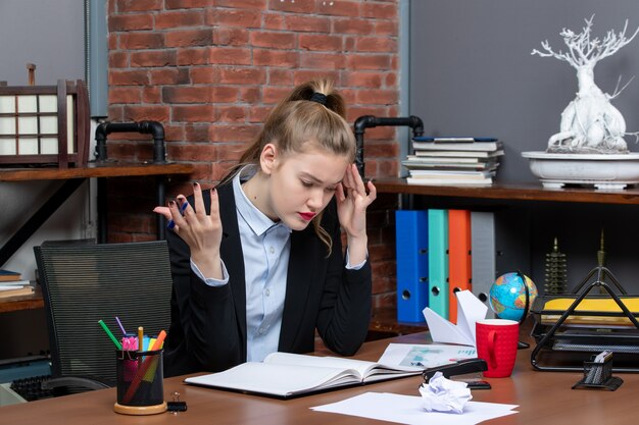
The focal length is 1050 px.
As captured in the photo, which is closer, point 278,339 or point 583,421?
point 583,421

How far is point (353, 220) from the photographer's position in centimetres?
250

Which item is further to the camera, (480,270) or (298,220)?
(480,270)

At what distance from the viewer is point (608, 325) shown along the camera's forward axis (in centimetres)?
227

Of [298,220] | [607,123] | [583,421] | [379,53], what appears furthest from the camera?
[379,53]

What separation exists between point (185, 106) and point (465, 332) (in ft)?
4.93

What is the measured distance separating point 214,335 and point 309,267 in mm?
362

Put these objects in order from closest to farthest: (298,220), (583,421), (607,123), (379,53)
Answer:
(583,421) → (298,220) → (607,123) → (379,53)

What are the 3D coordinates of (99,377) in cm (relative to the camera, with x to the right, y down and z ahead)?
(-50, 38, 239)

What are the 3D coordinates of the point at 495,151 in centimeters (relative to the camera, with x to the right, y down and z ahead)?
(61, -21, 364)

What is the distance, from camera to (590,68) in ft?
10.9

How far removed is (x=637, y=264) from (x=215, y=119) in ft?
4.78

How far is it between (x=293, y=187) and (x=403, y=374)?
497mm

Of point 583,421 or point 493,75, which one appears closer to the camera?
point 583,421

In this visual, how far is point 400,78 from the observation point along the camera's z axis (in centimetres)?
402

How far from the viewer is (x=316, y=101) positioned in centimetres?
254

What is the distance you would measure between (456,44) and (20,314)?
183 centimetres

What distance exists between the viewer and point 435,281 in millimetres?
3615

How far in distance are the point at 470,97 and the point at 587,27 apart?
1.70 ft

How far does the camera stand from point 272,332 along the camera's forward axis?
2.51 m

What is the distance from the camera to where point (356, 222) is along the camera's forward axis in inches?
98.1

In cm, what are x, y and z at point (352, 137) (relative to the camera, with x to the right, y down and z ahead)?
(8, -17, 242)

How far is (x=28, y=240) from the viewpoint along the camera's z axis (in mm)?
3619
